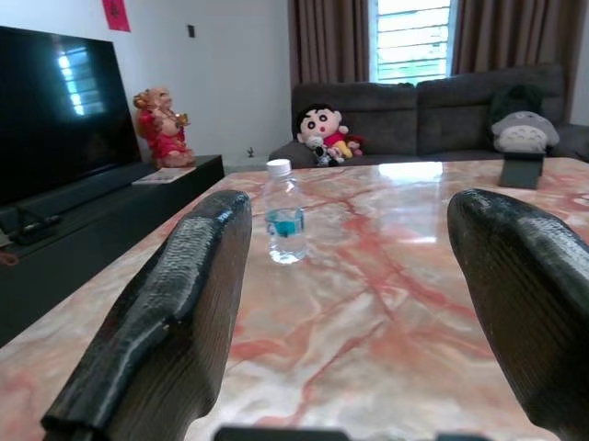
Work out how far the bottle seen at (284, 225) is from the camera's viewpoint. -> around 47.8 cm
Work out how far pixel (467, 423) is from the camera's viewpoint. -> around 25.7 cm
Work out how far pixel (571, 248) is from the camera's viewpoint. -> around 6.2 cm
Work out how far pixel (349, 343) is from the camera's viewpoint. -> around 34.5 cm
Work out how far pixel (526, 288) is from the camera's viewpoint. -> around 6.5 cm
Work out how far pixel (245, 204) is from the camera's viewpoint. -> around 9.1 cm
